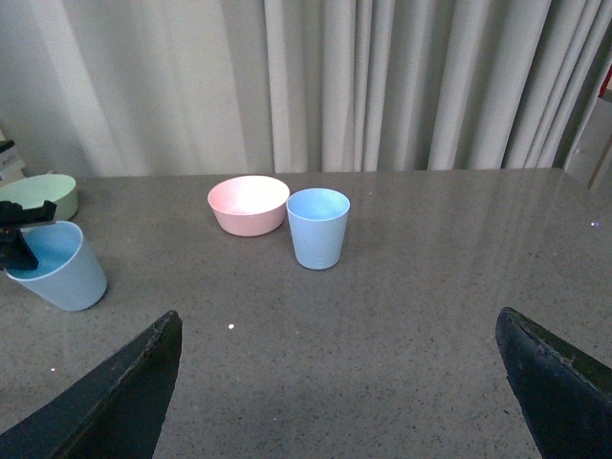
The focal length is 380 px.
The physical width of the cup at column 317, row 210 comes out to 0.064 m.
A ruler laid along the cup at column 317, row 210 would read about 0.103 m.
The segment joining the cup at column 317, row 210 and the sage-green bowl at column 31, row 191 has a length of 0.483 m.
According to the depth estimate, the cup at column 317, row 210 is 0.501 m from the camera.
